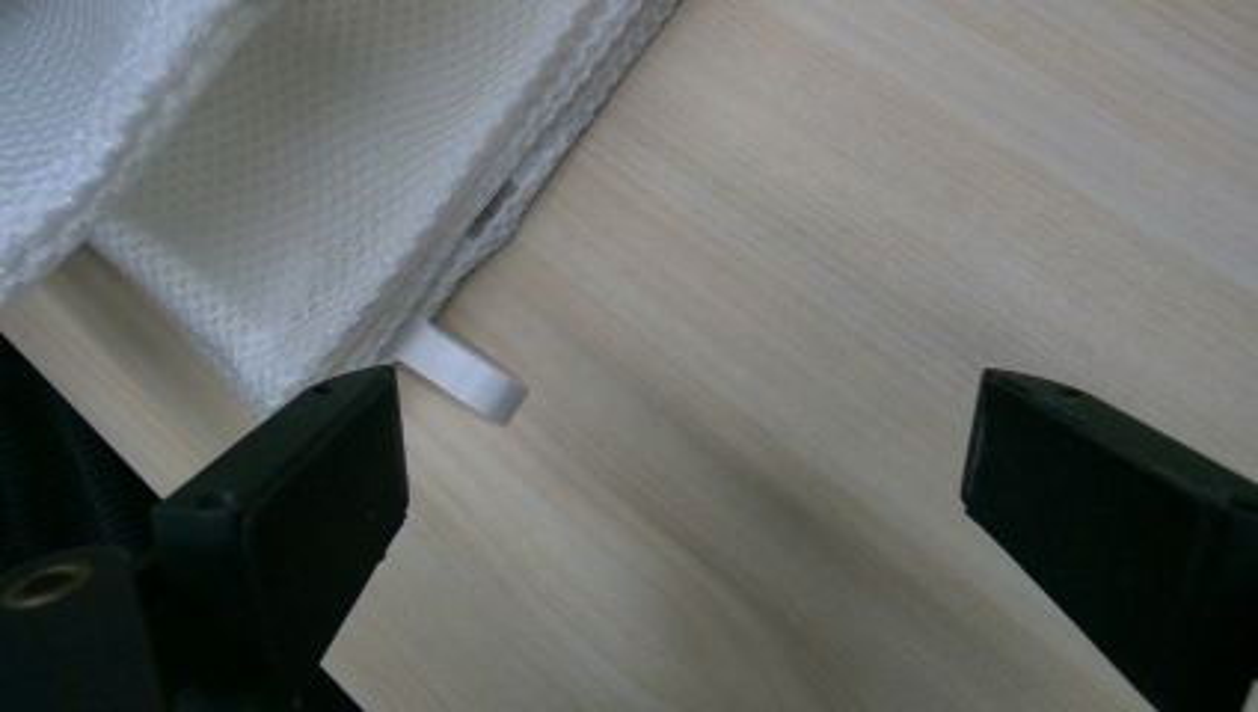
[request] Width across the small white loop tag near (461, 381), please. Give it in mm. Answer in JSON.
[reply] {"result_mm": 12}
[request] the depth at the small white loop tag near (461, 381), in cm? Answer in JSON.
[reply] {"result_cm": 14.9}
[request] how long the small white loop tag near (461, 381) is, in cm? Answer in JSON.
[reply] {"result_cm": 3.4}
